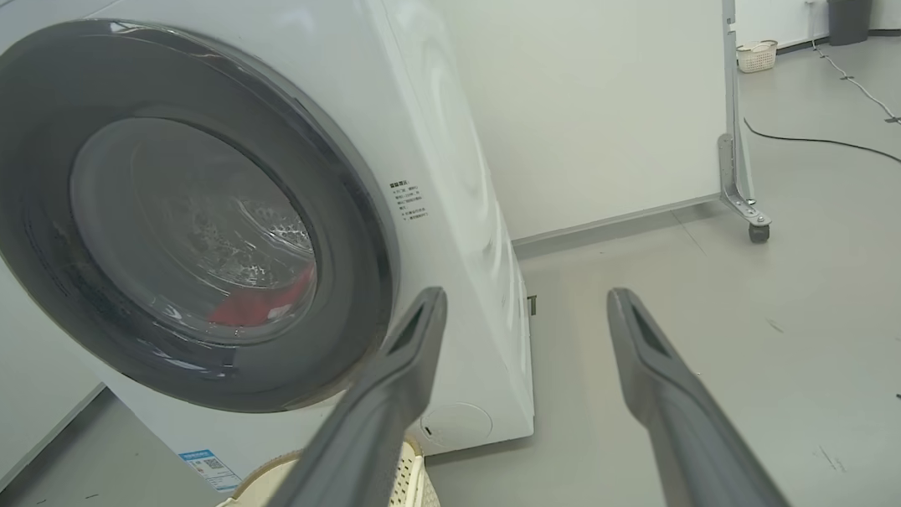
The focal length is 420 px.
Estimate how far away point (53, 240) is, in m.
0.452
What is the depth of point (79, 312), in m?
0.483
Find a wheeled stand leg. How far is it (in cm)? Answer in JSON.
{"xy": [731, 196], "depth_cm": 100.7}
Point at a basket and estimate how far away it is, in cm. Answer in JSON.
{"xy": [757, 55], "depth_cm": 221.1}
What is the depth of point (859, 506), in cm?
44.4
